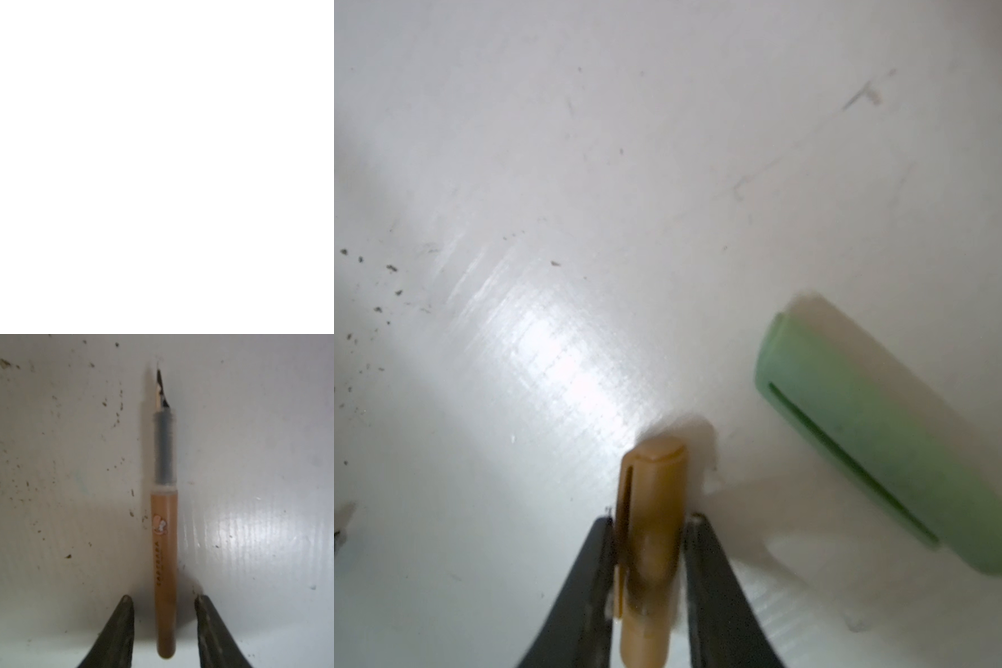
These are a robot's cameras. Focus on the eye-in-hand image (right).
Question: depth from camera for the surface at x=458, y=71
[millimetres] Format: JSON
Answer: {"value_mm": 88}

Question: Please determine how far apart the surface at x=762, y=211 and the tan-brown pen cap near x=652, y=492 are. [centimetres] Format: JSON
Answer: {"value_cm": 6.2}

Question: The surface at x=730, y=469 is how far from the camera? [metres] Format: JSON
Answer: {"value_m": 0.093}

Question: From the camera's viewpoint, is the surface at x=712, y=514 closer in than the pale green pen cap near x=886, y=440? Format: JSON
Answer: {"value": false}

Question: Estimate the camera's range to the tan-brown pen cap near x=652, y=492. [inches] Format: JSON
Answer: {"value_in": 3.4}

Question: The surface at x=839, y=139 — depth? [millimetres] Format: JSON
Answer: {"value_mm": 73}

